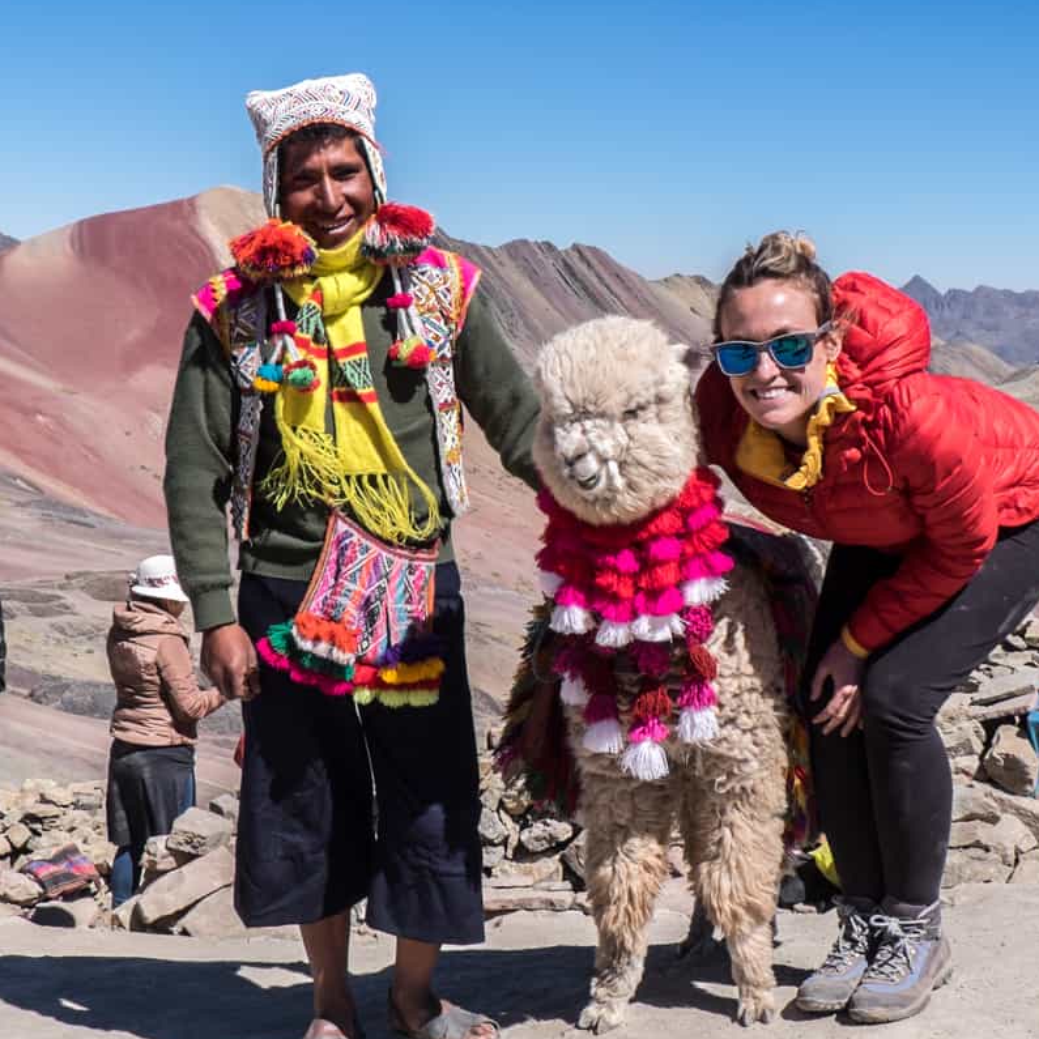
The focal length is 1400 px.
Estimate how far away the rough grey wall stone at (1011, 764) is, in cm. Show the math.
Edges: (1011, 724), (1011, 794)
Real size ≈ 27.0 cm
Size in the image = 794 - 724 = 70 px
Depth = focal length * real size / size in the image = 1400 * 27.0 / 70 = 540.0 cm
